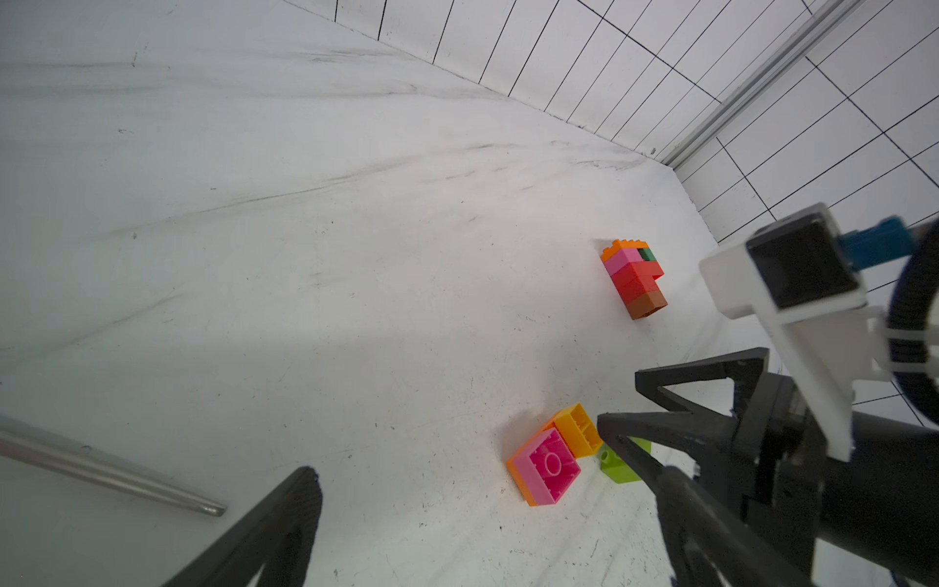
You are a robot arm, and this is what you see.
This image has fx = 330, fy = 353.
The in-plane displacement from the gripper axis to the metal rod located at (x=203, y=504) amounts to 12.8 centimeters left and 5.8 centimeters down.
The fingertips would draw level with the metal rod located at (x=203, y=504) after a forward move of 3.1 centimeters.
